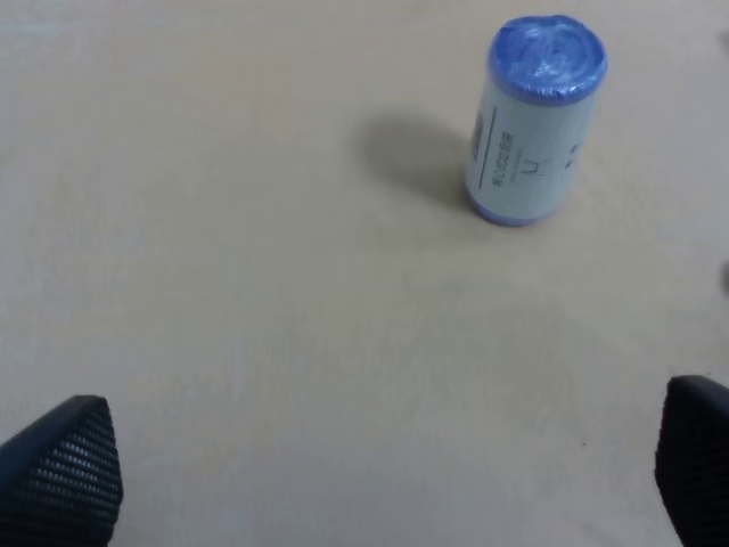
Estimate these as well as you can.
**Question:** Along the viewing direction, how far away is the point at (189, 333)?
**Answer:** It's 402 mm away.

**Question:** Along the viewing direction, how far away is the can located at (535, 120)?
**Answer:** It's 375 mm away.

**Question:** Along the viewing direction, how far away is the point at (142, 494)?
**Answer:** It's 351 mm away.

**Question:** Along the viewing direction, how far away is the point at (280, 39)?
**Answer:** It's 543 mm away.

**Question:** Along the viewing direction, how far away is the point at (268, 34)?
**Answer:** It's 545 mm away.

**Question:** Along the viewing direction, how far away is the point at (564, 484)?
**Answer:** It's 360 mm away.

